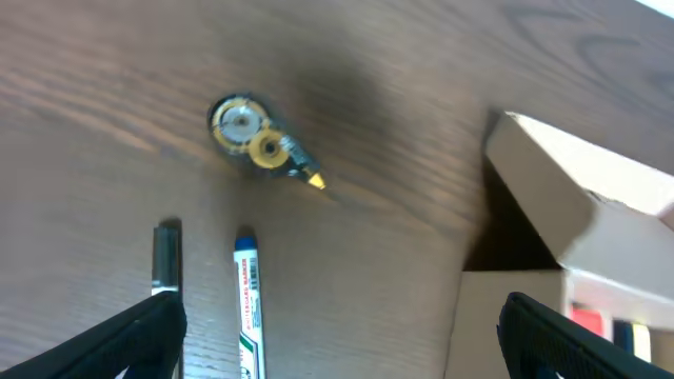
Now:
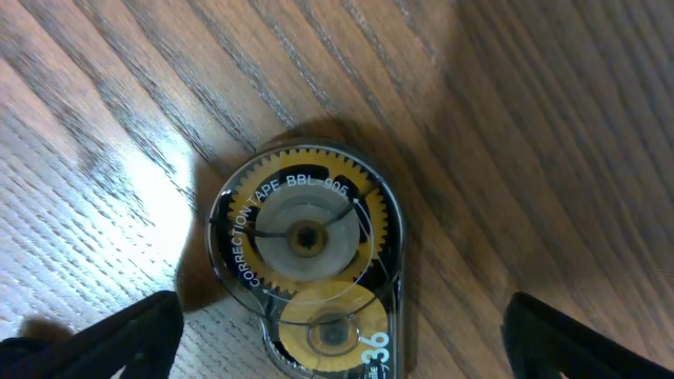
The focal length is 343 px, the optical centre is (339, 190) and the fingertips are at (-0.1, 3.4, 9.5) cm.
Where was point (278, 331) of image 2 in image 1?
[249, 153]
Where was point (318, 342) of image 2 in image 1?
[264, 153]
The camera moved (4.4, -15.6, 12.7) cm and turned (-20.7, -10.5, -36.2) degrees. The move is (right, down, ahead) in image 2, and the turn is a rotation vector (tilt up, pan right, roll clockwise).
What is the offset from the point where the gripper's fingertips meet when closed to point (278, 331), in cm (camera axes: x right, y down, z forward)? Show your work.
Match in image 1: (249, 153)
Lens distortion: small
With the camera's turn undone = (249, 153) rotated by (20.7, 10.5, 36.2) degrees = (387, -6)
Parallax in y = -6 − 331 = -337 px
Pixels from centre = -6 − 190 = -196 px
Depth = (focal length × move down − pixels from centre × move ahead) / parallax = (343 × (-15.6) − (-196) × 12.7) / (-337) = (-5350.8 − (-2489.2)) / (-337) = -2861.6 / (-337) = 8.5 cm
Right of the camera = (x − centre x) × depth / focal length = (278 − 339) × 8.5 / 343 = -1.5 cm
Down from the camera = (y − centre y) × depth / focal length = (331 − 190) × 8.5 / 343 = 3.5 cm
Offset = (right, down, depth) − fingertips = (-1.5, 3.5, 8.5) − (-0.1, 3.4, 9.5) = (-1.4, 0.1, -1.0) cm
Between the fingers? yes
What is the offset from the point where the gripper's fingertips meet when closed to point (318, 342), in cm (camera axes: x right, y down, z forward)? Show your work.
Match in image 1: (264, 153)
Lens distortion: small
With the camera's turn undone = (264, 153) rotated by (20.7, 10.5, 36.2) degrees = (401, 3)
Parallax in y = 3 − 342 = -339 px
Pixels from centre = 3 − 190 = -187 px
Depth = (focal length × move down − pixels from centre × move ahead) / parallax = (343 × (-15.6) − (-187) × 12.7) / (-339) = (-5350.8 − (-2374.9)) / (-339) = -2975.9 / (-339) = 8.8 cm
Right of the camera = (x − centre x) × depth / focal length = (318 − 339) × 8.8 / 343 = -0.5 cm
Down from the camera = (y − centre y) × depth / focal length = (342 − 190) × 8.8 / 343 = 3.9 cm
Offset = (right, down, depth) − fingertips = (-0.5, 3.9, 8.8) − (-0.1, 3.4, 9.5) = (-0.4, 0.5, -0.7) cm
Between the fingers? yes
